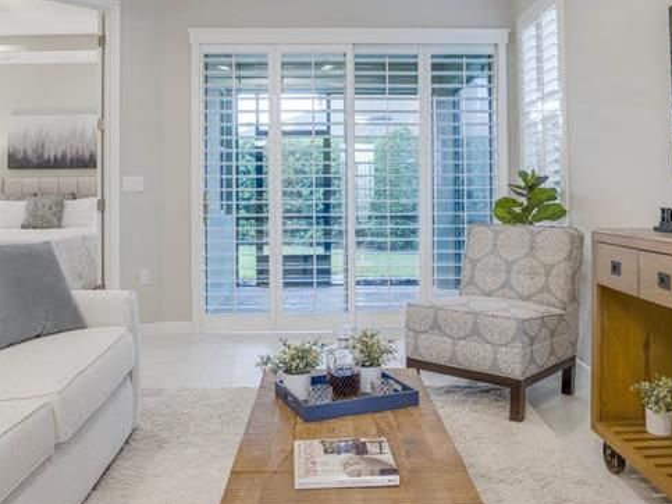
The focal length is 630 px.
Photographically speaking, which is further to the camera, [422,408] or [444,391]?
[444,391]

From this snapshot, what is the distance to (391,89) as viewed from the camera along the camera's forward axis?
4.74 metres

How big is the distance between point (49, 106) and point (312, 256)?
3.89 m

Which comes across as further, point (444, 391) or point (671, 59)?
point (444, 391)

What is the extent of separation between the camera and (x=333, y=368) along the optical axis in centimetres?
226

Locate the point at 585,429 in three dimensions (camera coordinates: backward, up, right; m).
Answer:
(-3.01, -0.80, 1.14)

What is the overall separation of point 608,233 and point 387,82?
2632 mm

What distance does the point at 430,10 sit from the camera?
4704 millimetres

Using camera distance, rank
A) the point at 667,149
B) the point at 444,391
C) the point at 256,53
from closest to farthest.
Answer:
1. the point at 667,149
2. the point at 444,391
3. the point at 256,53

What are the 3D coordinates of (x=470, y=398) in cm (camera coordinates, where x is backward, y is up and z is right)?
(-337, -74, 70)

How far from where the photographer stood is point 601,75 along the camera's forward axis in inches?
130

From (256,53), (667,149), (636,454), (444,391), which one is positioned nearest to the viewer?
(636,454)

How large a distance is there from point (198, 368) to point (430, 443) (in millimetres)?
2379

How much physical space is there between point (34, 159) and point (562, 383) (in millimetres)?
5725

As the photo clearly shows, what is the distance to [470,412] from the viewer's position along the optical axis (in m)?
3.17

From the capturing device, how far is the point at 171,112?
4696mm

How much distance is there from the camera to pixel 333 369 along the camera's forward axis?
225 cm

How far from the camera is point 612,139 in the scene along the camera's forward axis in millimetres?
3231

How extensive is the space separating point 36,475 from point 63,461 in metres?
0.17

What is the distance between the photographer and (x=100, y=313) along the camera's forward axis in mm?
2800

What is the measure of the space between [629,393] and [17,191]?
6192 mm

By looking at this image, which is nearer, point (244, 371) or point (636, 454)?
point (636, 454)

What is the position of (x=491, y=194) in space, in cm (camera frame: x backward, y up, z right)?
(-485, 46, 120)
